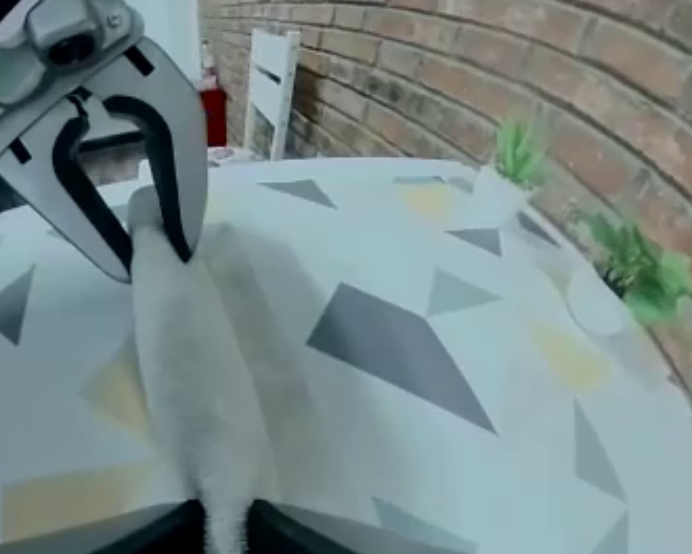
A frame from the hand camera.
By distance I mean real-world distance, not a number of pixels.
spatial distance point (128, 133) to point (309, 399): 274 centimeters
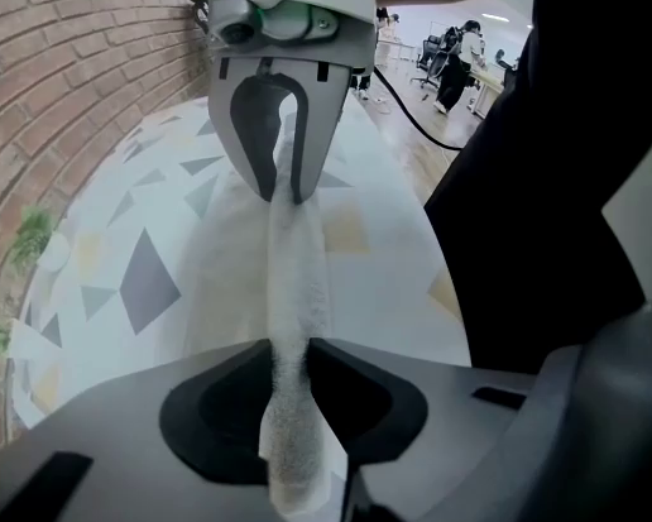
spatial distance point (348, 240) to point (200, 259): 14 centimeters
